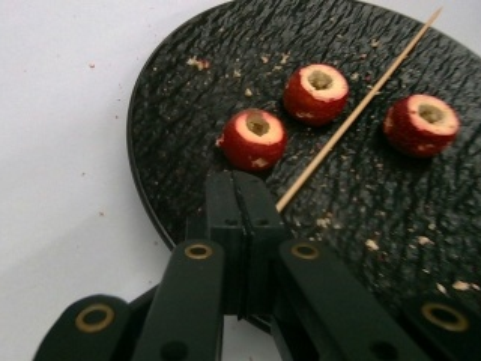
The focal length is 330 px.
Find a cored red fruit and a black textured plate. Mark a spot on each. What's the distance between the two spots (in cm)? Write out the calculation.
Cored red fruit: at (251, 142), depth ≈ 14.0 cm
Black textured plate: at (430, 206), depth ≈ 15.1 cm
Difference in the image plane ≈ 9.0 cm
Depth difference = 15.1 - 14.0 = 1.1 cm
Total distance = sqrt(difference in the image plane^2 + depth difference^2) = sqrt(9.0^2 + 1.1^2) = 9.1 cm
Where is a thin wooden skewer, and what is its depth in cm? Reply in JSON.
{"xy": [308, 170], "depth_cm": 15.8}
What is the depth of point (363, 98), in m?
0.185
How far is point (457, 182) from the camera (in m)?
0.157
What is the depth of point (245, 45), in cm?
19.1
